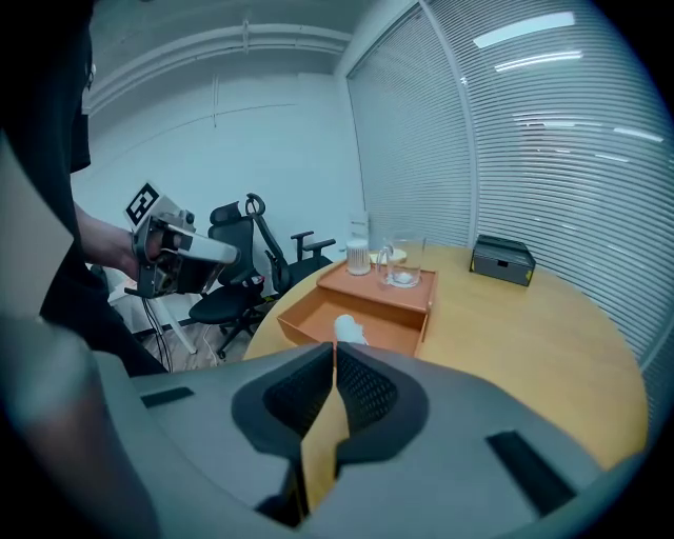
1. Is the distance from the camera to the surface at x=442, y=315 greater than the distance to the surface at x=466, y=256? Return JSON.
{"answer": false}
2. Length of the straight line joining the surface at x=244, y=278 and the surface at x=298, y=138, in metres? Return JSON.
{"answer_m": 1.428}
3. How far away from the viewer does the surface at x=298, y=138 sit, in metres? Return JSON.
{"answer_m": 1.321}
4. For the surface at x=224, y=283 and the surface at x=244, y=278, whose distance to the camera is larger? Return JSON.
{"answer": "surface at x=224, y=283"}
